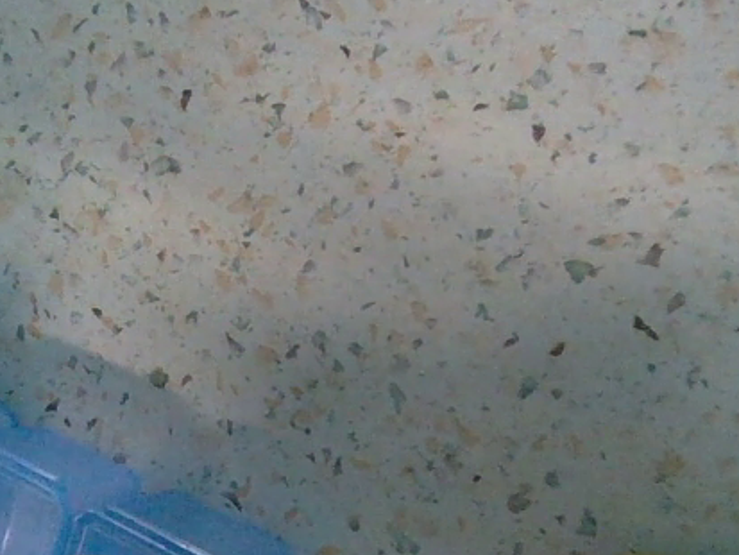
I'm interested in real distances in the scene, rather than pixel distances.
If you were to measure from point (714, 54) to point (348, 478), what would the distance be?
8.1 centimetres

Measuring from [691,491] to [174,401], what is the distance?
3.19 inches

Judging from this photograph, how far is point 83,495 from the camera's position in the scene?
103 mm

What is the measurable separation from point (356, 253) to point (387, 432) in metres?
0.028

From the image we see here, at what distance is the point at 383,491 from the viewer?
106 millimetres

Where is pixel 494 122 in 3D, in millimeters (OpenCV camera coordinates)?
(19, -23, 107)

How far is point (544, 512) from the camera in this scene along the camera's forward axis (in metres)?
0.099

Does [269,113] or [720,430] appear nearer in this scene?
[720,430]

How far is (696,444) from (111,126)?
0.356 feet

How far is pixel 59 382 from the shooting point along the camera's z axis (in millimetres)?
124

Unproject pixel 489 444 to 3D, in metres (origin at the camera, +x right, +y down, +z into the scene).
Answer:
(0.018, 0.025, 0.102)

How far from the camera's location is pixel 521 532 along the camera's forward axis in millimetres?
100

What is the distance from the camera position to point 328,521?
0.108 m

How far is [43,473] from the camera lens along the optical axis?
0.345ft

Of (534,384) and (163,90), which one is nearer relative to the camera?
(534,384)

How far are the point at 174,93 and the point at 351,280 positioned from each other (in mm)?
47

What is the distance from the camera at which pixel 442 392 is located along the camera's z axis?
4.13 inches

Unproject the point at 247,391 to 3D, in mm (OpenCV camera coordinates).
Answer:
(-20, 19, 114)

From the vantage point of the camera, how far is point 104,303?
123mm

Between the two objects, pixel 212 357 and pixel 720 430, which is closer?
pixel 720 430
